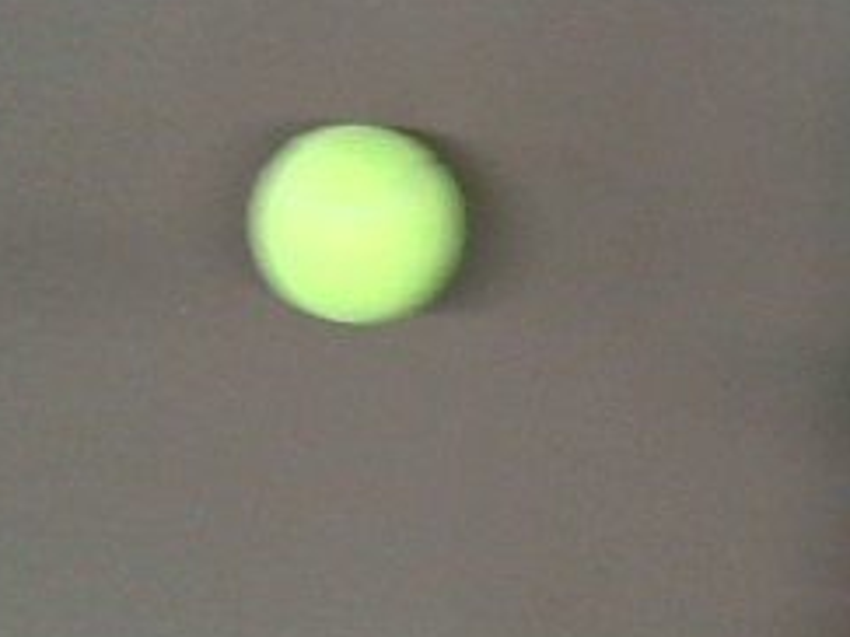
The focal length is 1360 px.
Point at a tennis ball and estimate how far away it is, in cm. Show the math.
Position in the image: (351, 208)
Edges: (250, 224), (463, 224)
Apparent size = 463 - 250 = 213 px
Real size ≈ 7.2 cm
Depth = focal length · real size / apparent size = 1360 · 7.2 / 213 = 46.0 cm
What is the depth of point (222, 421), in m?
0.530
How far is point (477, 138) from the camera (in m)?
0.484
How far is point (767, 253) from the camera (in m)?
0.479
